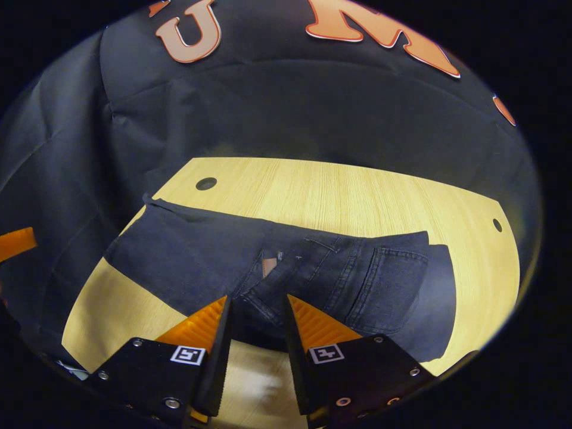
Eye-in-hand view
If I'm looking through this camera, how far away is the spot at x=322, y=129? Report lengths in cm. No need to be exact.
It's about 43 cm away.
Give an estimate of the distance between the spot at x=385, y=126 and the spot at x=251, y=276. Report lengths in cm. No need to be exact.
The distance is about 46 cm.
Work out how far the spot at x=385, y=126 is from the camera's viewpoint. Report lengths in cm. No need to be exact.
Approximately 37 cm.
Where along the depth axis is the spot at x=263, y=97, counting from the camera? Report lengths in cm. No need to be exact.
It's roughly 38 cm from the lens.
Give the depth of the spot at x=312, y=90 relative to the camera. Report lengths in cm. No need to be exact.
It's about 34 cm away.
Report the point-to-point distance between the spot at x=296, y=361 and the spot at x=322, y=129. Report lengths in cm. No need to be exact.
Straight line: 49 cm.
Determine the additional camera distance of the spot at x=256, y=178 over the spot at x=251, y=276. Report lengths in cm. No need to be exact.
It's 21 cm deeper.
